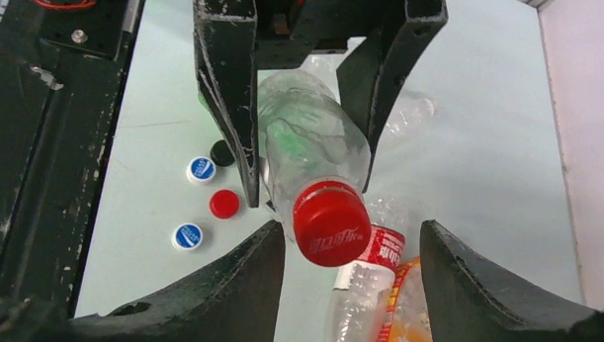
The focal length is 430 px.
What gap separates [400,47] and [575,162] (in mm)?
692

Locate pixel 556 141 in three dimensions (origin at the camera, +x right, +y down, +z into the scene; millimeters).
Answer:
(470, -54, 736)

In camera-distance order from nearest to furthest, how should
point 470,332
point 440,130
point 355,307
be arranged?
point 470,332 → point 355,307 → point 440,130

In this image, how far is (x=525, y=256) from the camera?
2.051ft

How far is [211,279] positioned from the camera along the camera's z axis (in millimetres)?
97

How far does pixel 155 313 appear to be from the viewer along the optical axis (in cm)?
7.5

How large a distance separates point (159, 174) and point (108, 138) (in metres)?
0.065

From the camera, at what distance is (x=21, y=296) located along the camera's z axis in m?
0.407

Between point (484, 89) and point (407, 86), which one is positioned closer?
point (407, 86)

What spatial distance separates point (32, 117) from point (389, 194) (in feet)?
1.354

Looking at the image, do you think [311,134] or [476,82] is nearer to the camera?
[311,134]

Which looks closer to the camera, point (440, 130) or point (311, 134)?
point (311, 134)

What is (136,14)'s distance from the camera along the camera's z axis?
1.745ft

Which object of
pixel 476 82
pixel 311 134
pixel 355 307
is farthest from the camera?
pixel 476 82

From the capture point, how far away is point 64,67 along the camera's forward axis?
481 millimetres

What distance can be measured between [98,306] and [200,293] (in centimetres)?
39.2

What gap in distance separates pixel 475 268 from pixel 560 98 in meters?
0.838

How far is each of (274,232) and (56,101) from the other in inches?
16.66

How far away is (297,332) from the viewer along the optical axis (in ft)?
1.561

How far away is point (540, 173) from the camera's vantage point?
69.5 centimetres

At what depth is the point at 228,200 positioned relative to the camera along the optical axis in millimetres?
489

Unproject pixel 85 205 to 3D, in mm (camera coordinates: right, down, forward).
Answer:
(-212, 34, 447)

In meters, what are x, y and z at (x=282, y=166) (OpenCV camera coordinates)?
(-0.008, -0.002, 0.199)
